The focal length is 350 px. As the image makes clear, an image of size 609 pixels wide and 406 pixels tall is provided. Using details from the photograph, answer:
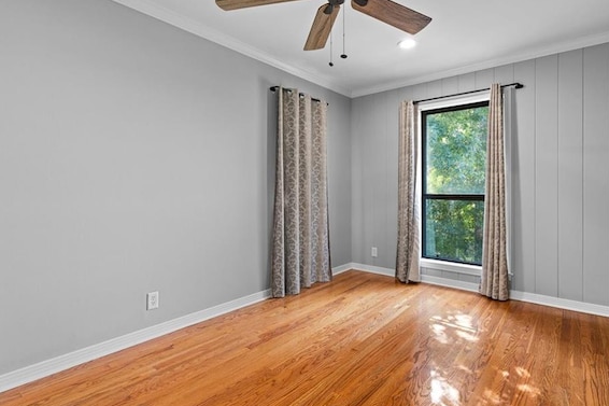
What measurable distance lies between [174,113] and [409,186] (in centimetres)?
275

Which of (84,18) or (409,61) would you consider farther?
(409,61)

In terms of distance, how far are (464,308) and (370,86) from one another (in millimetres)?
2928

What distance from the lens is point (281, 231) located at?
3.58 m

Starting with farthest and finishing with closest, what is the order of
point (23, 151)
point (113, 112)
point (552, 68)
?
1. point (552, 68)
2. point (113, 112)
3. point (23, 151)

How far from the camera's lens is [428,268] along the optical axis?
4.21 meters

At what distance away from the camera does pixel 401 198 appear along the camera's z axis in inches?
167

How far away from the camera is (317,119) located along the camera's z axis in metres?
4.11

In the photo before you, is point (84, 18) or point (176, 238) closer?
point (84, 18)

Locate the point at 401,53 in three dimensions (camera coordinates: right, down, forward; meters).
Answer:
(0.99, -1.52, 3.46)

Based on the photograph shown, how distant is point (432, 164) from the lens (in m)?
4.25

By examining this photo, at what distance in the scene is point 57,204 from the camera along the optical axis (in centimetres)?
219

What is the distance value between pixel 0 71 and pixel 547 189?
172 inches

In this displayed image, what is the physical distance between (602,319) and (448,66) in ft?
9.27

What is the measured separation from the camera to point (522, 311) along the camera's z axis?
3.20m

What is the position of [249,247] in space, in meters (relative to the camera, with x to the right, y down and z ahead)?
(-0.55, 0.43, 3.44)

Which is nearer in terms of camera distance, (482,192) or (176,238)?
(176,238)

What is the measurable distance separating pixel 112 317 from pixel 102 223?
665 mm

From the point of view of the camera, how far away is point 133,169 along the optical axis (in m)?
2.56

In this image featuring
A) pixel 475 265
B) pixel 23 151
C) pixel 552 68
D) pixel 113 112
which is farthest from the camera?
pixel 475 265

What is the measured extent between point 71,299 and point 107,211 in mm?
600

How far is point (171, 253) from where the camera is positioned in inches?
110

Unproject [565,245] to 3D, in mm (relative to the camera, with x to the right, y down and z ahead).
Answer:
(2482, 397, 3255)
